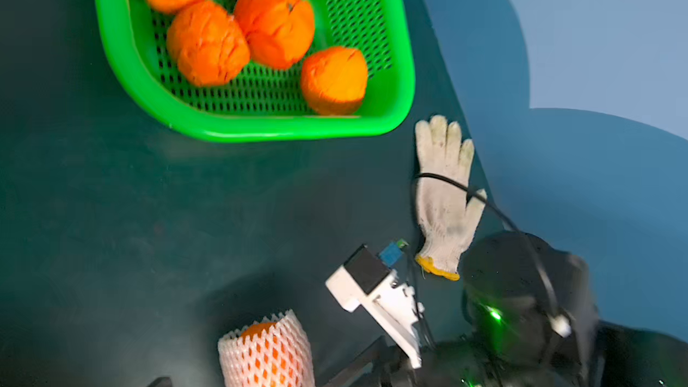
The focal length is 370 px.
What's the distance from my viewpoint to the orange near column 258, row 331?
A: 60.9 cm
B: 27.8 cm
B: 27.8 cm
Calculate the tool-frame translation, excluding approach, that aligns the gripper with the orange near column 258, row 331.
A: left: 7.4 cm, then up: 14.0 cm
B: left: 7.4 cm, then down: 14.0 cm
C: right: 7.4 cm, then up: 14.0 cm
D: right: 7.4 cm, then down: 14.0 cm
B: left: 7.4 cm, then down: 14.0 cm
